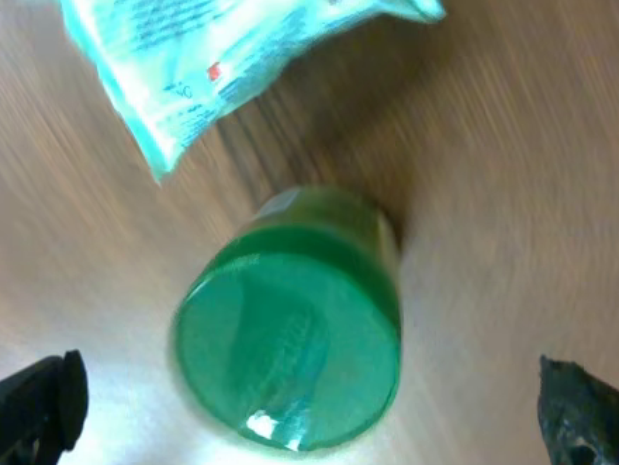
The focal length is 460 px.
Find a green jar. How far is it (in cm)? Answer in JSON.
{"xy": [287, 333], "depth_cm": 12.6}
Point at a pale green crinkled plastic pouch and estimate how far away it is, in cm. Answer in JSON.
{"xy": [190, 31], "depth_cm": 14.8}
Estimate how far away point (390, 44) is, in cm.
17.8
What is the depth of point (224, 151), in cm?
20.2
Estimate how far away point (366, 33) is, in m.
0.179
